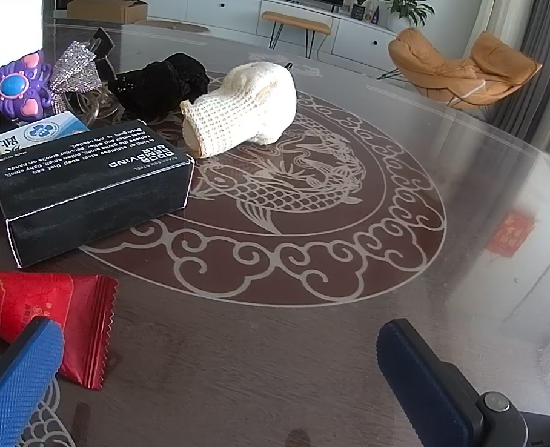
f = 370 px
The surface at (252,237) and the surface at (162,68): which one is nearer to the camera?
the surface at (252,237)

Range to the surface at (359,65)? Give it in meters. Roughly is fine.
2.6 m

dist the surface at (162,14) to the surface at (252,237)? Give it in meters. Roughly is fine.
3.1 m

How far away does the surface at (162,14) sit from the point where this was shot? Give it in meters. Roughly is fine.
2.6 m

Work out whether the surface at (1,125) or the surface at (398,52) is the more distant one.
the surface at (398,52)

